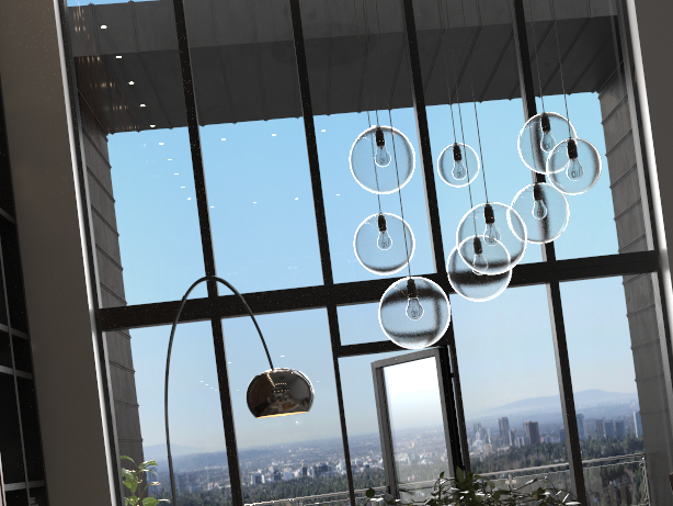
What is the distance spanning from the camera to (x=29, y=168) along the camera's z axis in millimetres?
7191

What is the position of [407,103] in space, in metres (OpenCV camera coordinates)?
(0.55, -1.13, 7.65)

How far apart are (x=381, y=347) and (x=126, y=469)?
2084 mm

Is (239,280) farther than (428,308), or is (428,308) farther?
(239,280)

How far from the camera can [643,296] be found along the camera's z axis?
7401 millimetres

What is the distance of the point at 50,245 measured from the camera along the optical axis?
7.09 m

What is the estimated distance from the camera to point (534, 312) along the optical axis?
735 centimetres

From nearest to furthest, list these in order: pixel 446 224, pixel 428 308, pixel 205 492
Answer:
pixel 428 308, pixel 205 492, pixel 446 224

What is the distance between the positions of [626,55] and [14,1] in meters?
4.56

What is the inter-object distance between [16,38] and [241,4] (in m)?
1.64

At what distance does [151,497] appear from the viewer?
23.0 ft

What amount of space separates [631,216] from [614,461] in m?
1.93

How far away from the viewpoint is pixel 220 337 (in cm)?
715

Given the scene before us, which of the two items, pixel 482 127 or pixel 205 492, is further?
pixel 482 127

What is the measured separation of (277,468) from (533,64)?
3.71 m

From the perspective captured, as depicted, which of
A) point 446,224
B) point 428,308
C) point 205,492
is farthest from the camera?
point 446,224

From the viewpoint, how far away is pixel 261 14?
25.5 feet

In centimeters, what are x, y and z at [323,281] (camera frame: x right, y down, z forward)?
(-9, 22, 725)

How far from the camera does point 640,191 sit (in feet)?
24.8

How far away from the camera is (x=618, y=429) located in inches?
283

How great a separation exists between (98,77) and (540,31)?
11.2ft

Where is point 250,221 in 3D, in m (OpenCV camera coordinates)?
(-0.64, -0.22, 7.44)

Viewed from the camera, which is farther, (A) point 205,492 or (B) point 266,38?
(B) point 266,38
